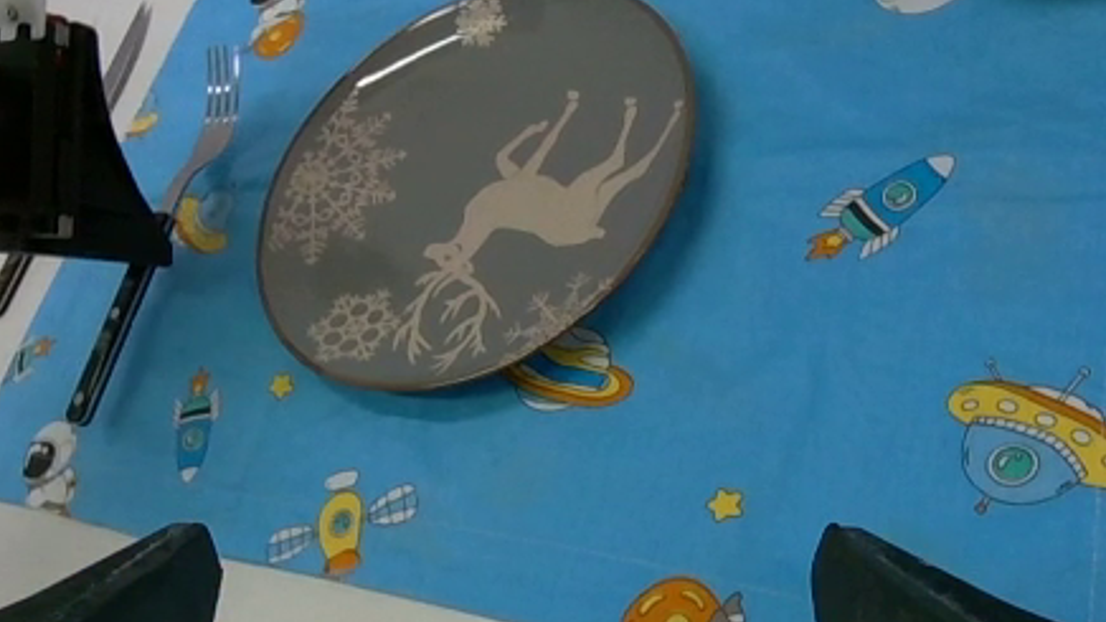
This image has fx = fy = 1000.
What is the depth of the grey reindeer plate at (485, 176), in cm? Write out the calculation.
Real span ≈ 21.0 cm
Opposite edges: (295, 354), (658, 17)
Span in pixels = sqrt((658 - 295)^2 + (354 - 17)^2) = 495 px
Depth = focal length * real span / span in pixels = 1000 * 21.0 / 495 = 42.4 cm
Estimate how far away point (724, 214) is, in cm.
38.6
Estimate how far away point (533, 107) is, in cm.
44.6
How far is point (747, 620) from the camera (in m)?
0.316
